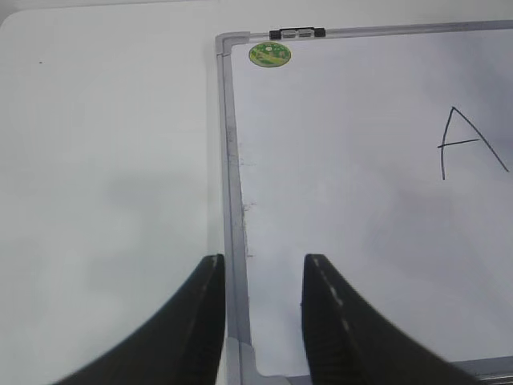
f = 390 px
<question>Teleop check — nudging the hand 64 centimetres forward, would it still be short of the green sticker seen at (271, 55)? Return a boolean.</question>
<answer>False</answer>
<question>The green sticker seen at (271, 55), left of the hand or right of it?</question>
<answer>right</answer>
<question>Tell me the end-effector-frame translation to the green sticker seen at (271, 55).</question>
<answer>Right 1.3 centimetres, up 4.1 centimetres and forward 44.5 centimetres</answer>
